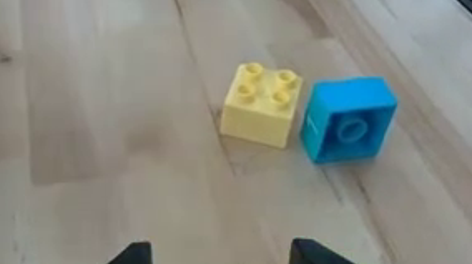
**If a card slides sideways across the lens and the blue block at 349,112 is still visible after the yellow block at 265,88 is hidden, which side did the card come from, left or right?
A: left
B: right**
A

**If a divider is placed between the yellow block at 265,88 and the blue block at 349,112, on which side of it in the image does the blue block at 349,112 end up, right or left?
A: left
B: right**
B

